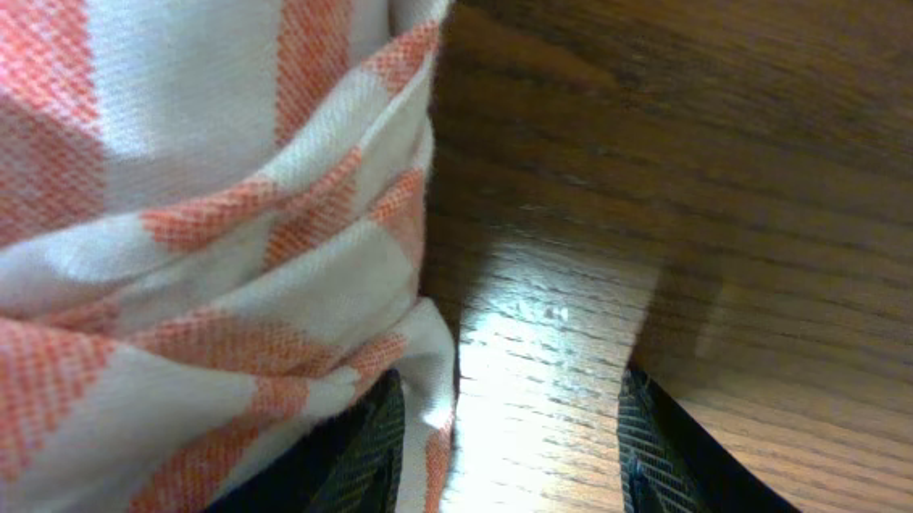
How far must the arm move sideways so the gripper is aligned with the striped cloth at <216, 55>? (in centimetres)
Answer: 3.3 centimetres left, roughly.
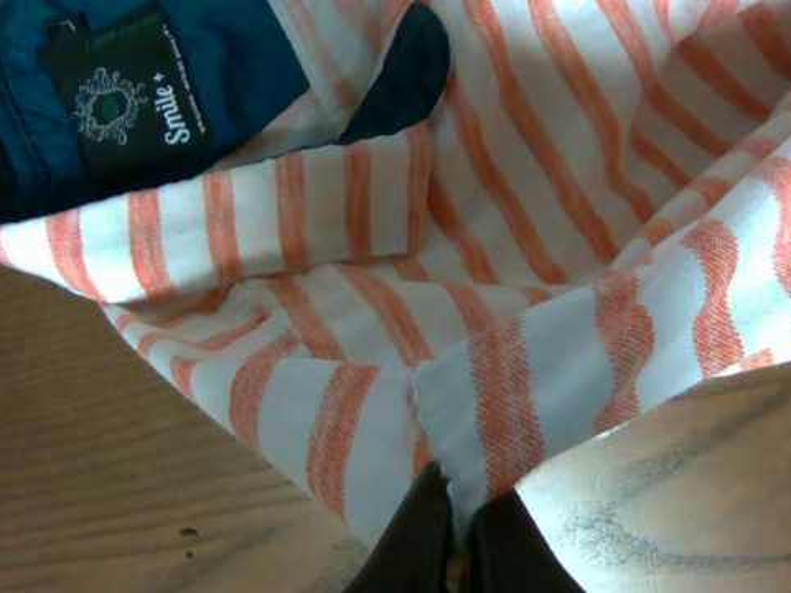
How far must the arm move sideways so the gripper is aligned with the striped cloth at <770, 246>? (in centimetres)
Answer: 9.2 centimetres right, roughly.
